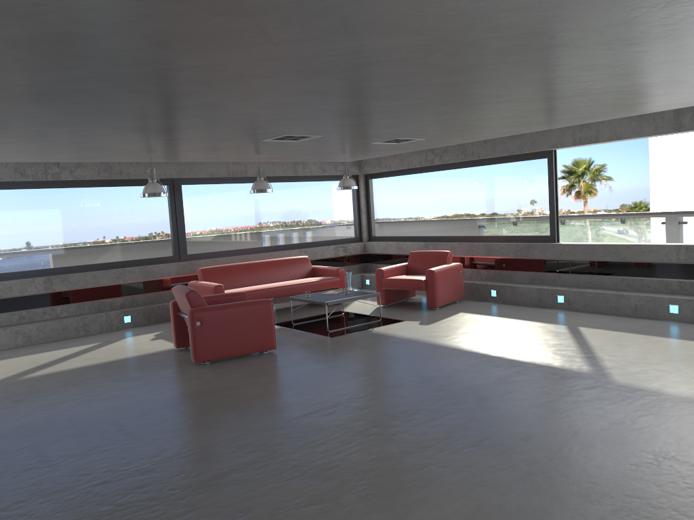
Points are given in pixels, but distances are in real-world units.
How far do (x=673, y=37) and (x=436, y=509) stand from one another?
3150mm

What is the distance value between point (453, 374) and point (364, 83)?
3077 mm

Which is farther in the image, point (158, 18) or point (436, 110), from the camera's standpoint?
point (436, 110)

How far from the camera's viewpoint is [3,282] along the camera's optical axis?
29.6 feet

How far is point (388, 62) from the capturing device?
12.6 ft

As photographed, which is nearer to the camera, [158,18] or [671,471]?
[158,18]

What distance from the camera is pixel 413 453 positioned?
4194 mm

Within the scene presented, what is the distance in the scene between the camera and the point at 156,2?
8.29 ft

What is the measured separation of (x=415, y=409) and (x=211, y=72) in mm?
3111

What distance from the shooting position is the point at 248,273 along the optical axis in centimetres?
1060

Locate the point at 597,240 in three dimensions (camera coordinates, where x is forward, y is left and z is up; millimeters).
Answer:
(11620, -4842, 387)

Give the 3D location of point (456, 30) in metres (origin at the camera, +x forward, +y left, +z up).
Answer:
(3.22, -0.59, 1.23)

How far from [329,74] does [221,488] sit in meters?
2.81

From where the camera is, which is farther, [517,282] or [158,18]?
[517,282]

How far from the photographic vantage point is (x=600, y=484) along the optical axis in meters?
3.58

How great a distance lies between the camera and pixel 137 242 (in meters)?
10.4

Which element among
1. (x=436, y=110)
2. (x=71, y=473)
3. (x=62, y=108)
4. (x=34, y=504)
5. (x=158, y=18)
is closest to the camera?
(x=158, y=18)

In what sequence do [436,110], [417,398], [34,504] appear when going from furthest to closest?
[436,110] → [417,398] → [34,504]

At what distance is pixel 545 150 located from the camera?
9687mm

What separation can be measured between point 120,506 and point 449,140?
269 inches

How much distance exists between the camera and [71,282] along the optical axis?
9.60 metres

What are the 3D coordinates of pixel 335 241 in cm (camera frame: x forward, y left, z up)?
(1294, 26, 40)

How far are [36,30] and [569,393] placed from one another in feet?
15.6
